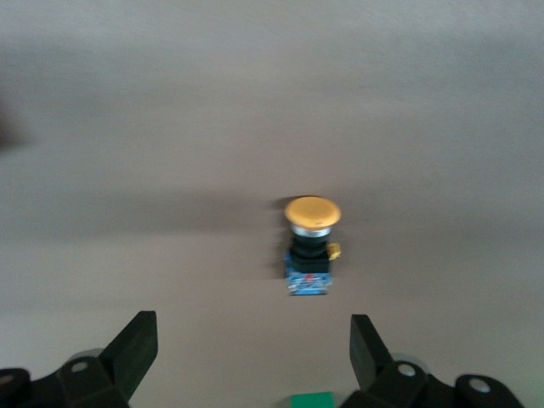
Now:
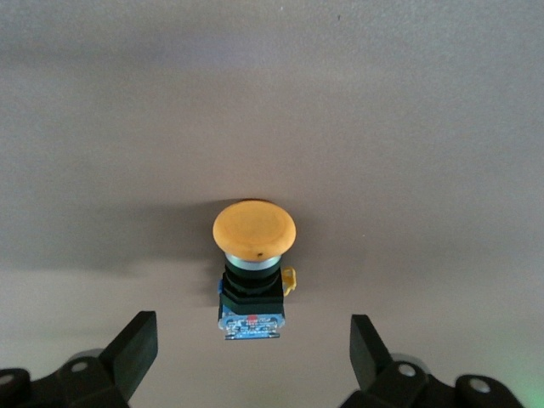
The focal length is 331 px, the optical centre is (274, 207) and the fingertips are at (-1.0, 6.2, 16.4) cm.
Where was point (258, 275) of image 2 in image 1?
[315, 241]
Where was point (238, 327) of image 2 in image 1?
[298, 284]
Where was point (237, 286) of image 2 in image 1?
[299, 251]
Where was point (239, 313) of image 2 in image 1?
[300, 271]
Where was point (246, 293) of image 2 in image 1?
[306, 256]
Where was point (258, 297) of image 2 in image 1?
[313, 259]
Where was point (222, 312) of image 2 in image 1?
[288, 271]
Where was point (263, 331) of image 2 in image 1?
[316, 289]
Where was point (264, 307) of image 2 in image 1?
[317, 267]
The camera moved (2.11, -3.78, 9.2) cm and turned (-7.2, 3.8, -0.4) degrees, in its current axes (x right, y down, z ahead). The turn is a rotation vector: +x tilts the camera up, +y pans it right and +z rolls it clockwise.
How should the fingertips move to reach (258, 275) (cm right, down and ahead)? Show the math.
Match in image 1: (315, 241)
Lens distortion: small
With the camera's turn undone = (315, 241) rotated by (7.2, -3.8, 0.4) degrees = (293, 199)
Parallax in y = 199 - 275 = -76 px
Pixels from centre = 199 - 207 = -8 px
Depth = (focal length * move down - pixels from centre * move ahead) / parallax = (331 * (-3.78) - (-8) * 9.2) / (-76) = (-1251.18 - (-73.6)) / (-76) = -1177.58 / (-76) = 15.5 cm
Right of the camera = (x - centre x) * depth / focal length = (258 - 274) * 15.5 / 331 = -0.7 cm
Down from the camera = (y - centre y) * depth / focal length = (275 - 207) * 15.5 / 331 = 3.2 cm
Offset = (right, down, depth) - fingertips = (-0.7, 3.2, 15.5) - (-1.0, 6.2, 16.4) = (0.3, -3.0, -0.9) cm
Would closing now pinch that exact spot? no
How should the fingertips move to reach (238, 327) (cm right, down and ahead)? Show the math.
Match in image 1: (298, 284)
Lens distortion: small
With the camera's turn undone = (298, 284) rotated by (7.2, -3.8, 0.4) degrees = (275, 241)
Parallax in y = 241 - 327 = -86 px
Pixels from centre = 241 - 207 = 34 px
Depth = (focal length * move down - pixels from centre * move ahead) / parallax = (331 * (-3.78) - 34 * 9.2) / (-86) = (-1251.18 - 312.8) / (-86) = -1563.98 / (-86) = 18.2 cm
Right of the camera = (x - centre x) * depth / focal length = (238 - 274) * 18.2 / 331 = -2.0 cm
Down from the camera = (y - centre y) * depth / focal length = (327 - 207) * 18.2 / 331 = 6.6 cm
Offset = (right, down, depth) - fingertips = (-2.0, 6.6, 18.2) - (-1.0, 6.2, 16.4) = (-1.0, 0.4, 1.8) cm
Would closing now pinch that exact spot? no
